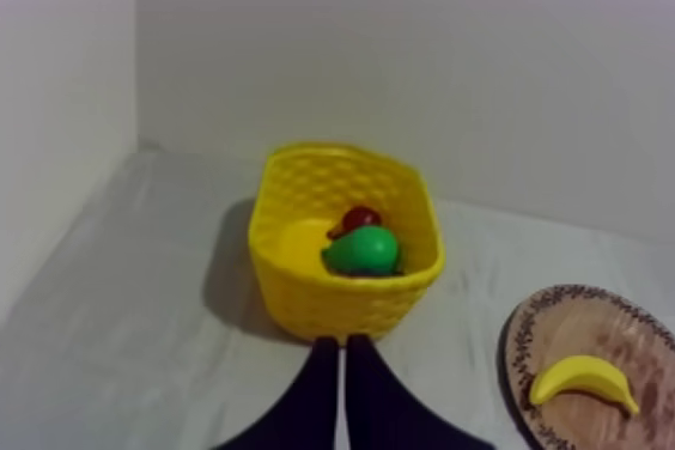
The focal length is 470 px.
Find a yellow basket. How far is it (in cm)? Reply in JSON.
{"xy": [324, 178], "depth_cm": 57.8}
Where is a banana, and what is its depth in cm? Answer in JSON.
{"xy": [581, 372], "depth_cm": 42.1}
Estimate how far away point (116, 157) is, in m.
0.641
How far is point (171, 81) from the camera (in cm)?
64.4
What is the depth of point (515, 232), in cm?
66.0
